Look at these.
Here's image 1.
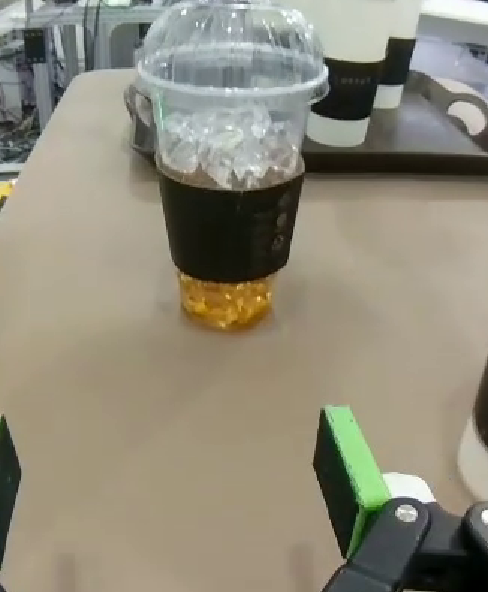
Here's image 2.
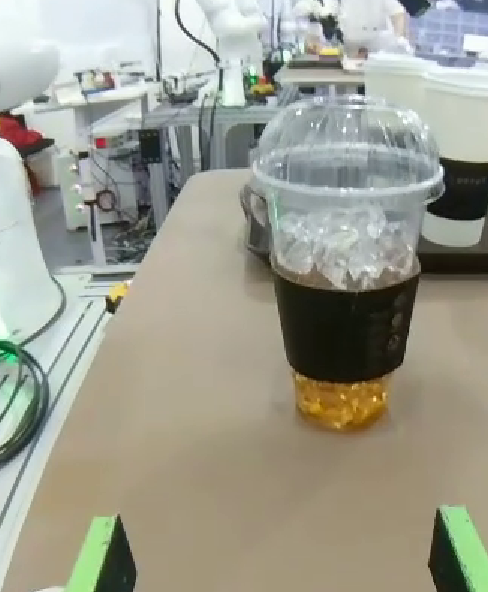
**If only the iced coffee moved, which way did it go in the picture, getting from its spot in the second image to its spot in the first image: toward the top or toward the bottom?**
toward the top

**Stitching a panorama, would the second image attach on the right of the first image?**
no

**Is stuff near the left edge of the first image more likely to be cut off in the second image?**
no

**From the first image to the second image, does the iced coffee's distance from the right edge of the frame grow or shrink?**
shrink

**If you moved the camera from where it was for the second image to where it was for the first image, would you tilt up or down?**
down

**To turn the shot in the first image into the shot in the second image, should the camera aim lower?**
no

